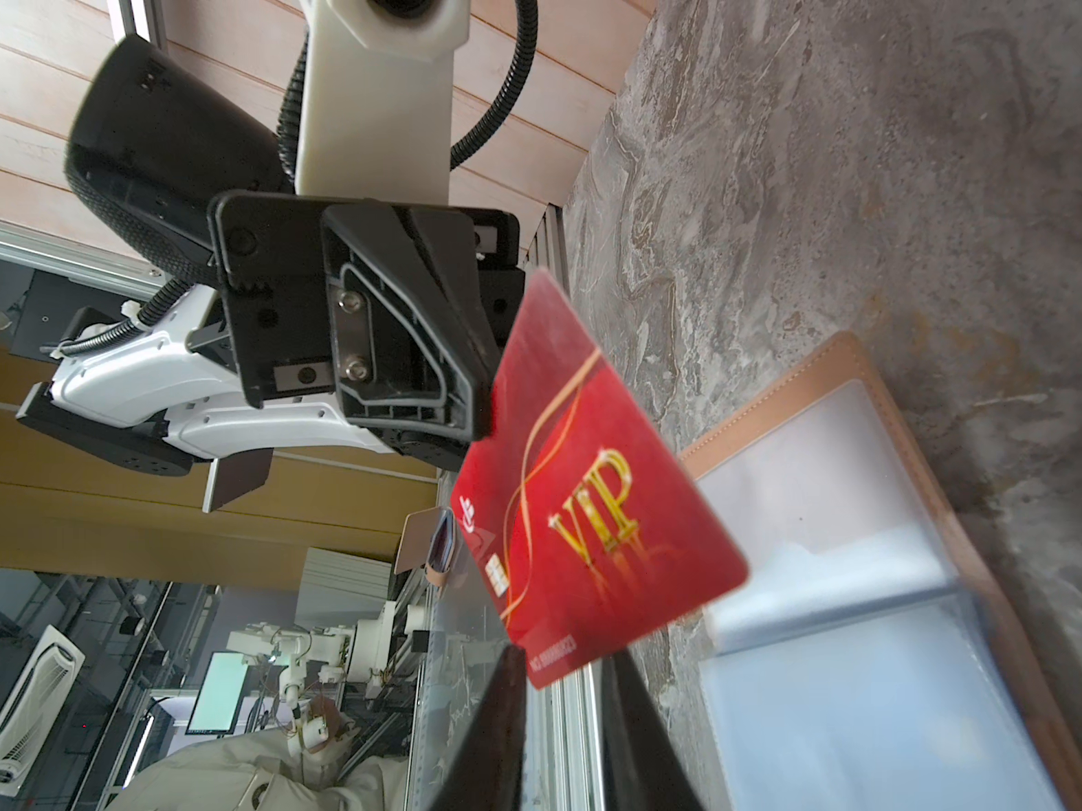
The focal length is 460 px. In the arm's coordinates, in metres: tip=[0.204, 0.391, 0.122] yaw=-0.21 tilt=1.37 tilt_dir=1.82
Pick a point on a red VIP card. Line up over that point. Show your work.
Red VIP card: at (593, 499)
Where the gripper would land: (855, 684)
Offset right in the image ≈ 0.037 m, ignoring height (the point only appears left of the landing spot because of the viewpoint)
Offset up in the image ≈ 0.018 m
Image right, in the arm's axes = (cos(yaw), sin(yaw)) = (cos(-0.21), sin(-0.21)) = (0.978, -0.208)
Image up, in the arm's axes = (-sin(yaw), cos(yaw)) = (0.208, 0.978)
Move = offset right × image right + offset up × image up = 0.037 × (0.978, -0.208) + 0.018 × (0.208, 0.978) = (0.040, 0.010) m
Target = tip + move = (0.204, 0.391) + (0.040, 0.010) = (0.244, 0.401) m
Distance to move = √(0.040² + 0.010²) = 0.041 m
Lined up before moving (within 0.02 m)? 0.041 ≥ 0.02, so no
